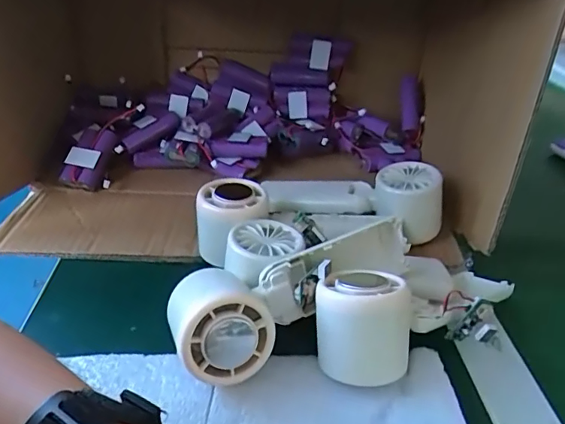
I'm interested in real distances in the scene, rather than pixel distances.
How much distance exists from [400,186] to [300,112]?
19.5cm

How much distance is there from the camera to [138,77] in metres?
0.558

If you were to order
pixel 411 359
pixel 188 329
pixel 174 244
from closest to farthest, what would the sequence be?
pixel 188 329 → pixel 411 359 → pixel 174 244

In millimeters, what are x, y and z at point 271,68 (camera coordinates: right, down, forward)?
(-13, -167, 561)

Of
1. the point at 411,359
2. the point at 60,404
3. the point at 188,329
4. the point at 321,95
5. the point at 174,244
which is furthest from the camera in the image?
the point at 321,95

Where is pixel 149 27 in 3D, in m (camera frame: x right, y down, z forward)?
(-0.145, -0.201, 0.527)

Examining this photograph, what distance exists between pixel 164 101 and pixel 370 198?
0.898 ft

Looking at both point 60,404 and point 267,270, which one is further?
point 267,270

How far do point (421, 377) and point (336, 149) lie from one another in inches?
12.61

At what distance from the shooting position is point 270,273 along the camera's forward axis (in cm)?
30.3

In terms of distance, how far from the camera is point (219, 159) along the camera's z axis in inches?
19.78

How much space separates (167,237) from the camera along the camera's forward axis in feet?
1.360

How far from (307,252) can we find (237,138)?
23.4cm

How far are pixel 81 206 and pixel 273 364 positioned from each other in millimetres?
258

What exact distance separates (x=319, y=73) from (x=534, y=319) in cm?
44.0

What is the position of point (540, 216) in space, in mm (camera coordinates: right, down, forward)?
(350, 6, 657)

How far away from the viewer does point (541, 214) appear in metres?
0.658

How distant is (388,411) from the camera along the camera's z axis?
274mm

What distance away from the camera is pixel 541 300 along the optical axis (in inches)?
25.24

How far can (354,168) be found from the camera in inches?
21.62

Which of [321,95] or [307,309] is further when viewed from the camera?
[321,95]

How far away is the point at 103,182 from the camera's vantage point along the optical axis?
0.474m

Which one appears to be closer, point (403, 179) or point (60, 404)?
point (60, 404)
